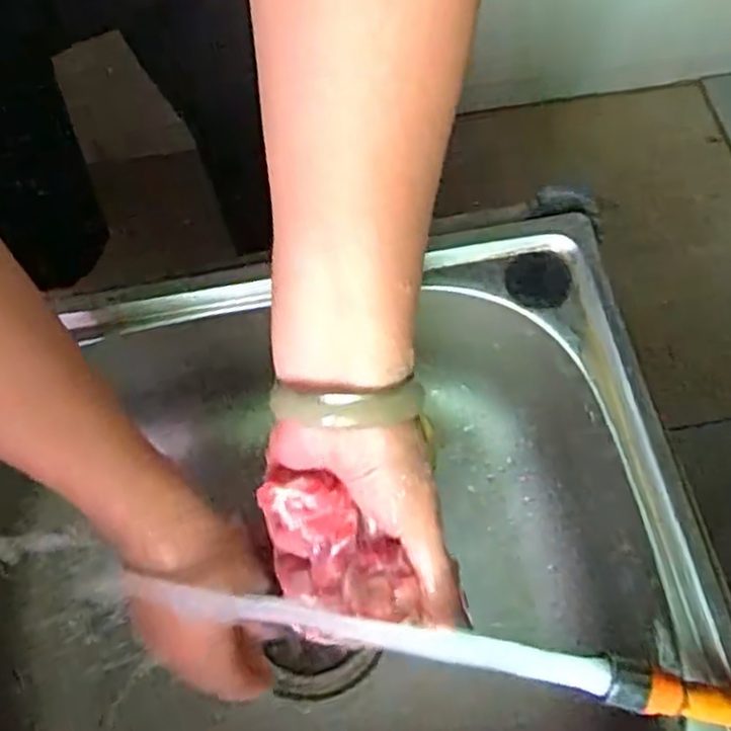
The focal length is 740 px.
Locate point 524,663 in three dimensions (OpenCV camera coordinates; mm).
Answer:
(71, 133, 329)

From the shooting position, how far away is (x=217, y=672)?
0.397 meters

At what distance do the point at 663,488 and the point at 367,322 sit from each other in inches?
7.67

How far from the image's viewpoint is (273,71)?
0.960 ft

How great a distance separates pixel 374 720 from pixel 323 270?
498 mm

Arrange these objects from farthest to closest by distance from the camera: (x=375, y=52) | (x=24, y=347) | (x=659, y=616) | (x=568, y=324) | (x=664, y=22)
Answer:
(x=664, y=22) → (x=568, y=324) → (x=659, y=616) → (x=24, y=347) → (x=375, y=52)

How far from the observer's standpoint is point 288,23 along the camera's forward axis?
0.279 meters

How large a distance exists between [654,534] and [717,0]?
45.00 inches

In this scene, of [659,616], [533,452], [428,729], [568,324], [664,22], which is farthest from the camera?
[664,22]

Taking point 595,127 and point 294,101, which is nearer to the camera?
point 294,101

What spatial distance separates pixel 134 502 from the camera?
347mm

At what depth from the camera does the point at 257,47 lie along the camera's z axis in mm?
296

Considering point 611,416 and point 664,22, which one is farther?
point 664,22

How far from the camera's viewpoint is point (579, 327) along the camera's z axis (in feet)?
1.411

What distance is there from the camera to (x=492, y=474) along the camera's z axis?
53.3 centimetres

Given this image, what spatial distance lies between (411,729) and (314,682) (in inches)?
7.65

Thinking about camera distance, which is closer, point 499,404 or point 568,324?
point 568,324

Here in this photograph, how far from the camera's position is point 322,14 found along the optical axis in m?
0.267

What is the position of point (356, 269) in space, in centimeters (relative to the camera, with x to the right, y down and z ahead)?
(-0.3, -3.8, 29.7)

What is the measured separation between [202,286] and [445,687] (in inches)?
16.98

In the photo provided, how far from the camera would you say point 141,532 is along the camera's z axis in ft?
1.154

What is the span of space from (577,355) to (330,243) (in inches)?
7.55

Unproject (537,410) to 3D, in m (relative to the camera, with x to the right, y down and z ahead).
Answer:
(0.114, 0.030, 0.491)
